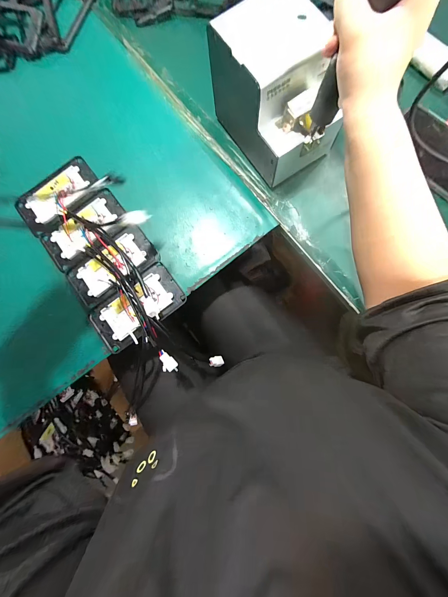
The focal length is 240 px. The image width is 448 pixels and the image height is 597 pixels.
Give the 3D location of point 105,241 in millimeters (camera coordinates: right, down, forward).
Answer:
(-206, -100, 418)

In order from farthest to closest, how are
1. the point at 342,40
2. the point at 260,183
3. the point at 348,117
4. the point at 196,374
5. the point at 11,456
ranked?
the point at 11,456 > the point at 196,374 > the point at 260,183 > the point at 348,117 > the point at 342,40

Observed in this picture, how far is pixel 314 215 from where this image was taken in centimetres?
41.1

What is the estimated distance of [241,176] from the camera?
0.428 m

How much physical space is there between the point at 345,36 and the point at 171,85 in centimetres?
38.6

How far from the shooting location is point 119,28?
507 millimetres

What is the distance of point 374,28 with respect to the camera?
0.666 feet

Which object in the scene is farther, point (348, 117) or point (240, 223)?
point (240, 223)

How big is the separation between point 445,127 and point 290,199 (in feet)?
0.864

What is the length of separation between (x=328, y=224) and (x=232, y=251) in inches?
6.64

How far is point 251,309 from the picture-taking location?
48.9cm

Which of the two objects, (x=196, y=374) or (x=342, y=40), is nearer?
(x=342, y=40)

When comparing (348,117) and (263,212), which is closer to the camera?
(348,117)

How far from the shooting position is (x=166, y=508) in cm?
23.1

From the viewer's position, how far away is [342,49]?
223 mm

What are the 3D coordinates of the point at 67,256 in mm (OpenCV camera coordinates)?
(-276, -73, 424)

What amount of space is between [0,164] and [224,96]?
46.1 centimetres

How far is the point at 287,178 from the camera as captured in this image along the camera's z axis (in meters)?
0.424

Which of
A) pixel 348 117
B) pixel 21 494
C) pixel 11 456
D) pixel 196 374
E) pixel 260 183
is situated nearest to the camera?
pixel 348 117

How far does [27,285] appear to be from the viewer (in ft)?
1.403

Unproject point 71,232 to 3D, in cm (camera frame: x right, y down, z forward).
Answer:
(-27.3, -11.9, 43.2)

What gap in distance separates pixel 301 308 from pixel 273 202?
0.704m

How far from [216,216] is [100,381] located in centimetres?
80.3
